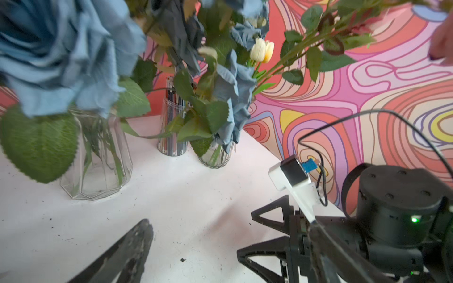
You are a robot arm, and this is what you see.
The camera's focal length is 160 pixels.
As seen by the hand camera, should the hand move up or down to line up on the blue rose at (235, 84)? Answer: up
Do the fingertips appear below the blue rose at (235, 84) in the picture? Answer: yes
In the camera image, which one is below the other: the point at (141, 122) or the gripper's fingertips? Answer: the gripper's fingertips
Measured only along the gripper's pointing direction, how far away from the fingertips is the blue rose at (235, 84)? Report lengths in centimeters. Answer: 6.5
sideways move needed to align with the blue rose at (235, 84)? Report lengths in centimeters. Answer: right 0.6
